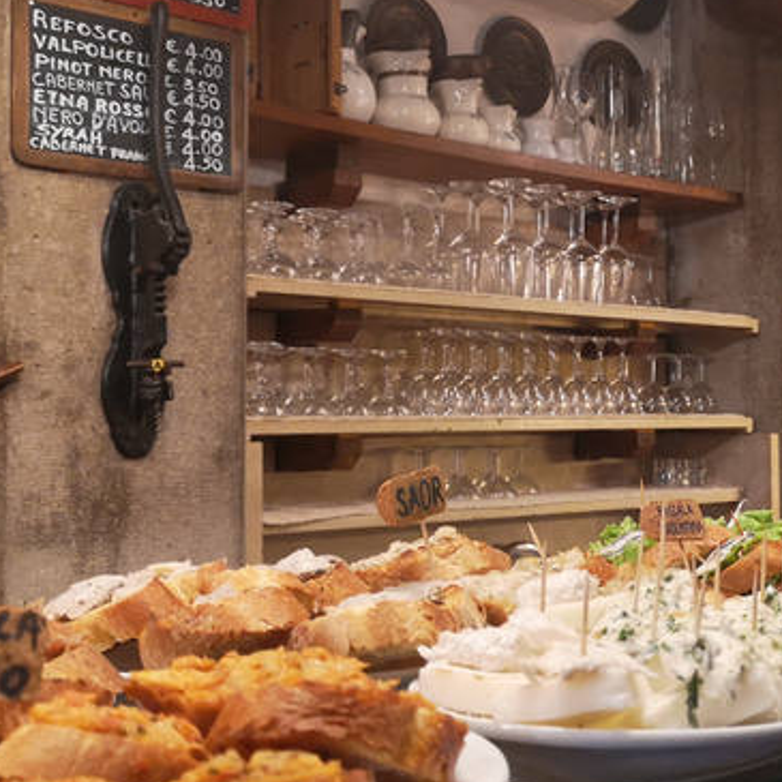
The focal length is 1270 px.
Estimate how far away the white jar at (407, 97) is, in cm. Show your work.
Edges: (419, 48), (419, 134)
Physical size ≈ 23.8 cm
Size in the image = 134 − 48 = 86 px
Depth = focal length × physical size ÷ size in the image = 1270 × 23.8 ÷ 86 = 351.5 cm
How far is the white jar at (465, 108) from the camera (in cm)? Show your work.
Edges: (465, 78), (465, 143)
Physical size ≈ 18.8 cm
Size in the image = 143 − 78 = 65 px
Depth = focal length × physical size ÷ size in the image = 1270 × 18.8 ÷ 65 = 367.3 cm
